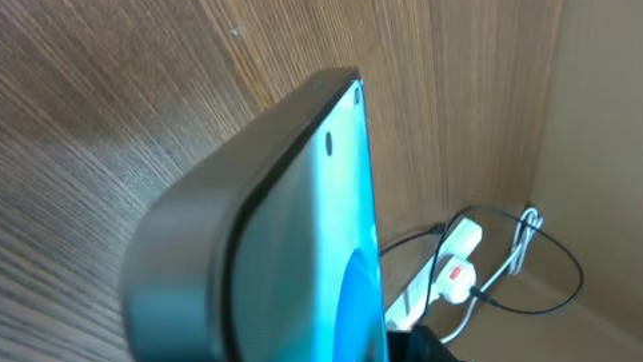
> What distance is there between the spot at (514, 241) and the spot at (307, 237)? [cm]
85.2 centimetres.
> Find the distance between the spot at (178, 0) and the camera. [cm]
19.3 centimetres.
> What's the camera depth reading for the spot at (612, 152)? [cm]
56.0 centimetres.
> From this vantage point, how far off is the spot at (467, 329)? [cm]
88.7 centimetres.
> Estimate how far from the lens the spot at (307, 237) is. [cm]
6.4 centimetres.
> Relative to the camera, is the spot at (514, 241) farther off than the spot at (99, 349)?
Yep.
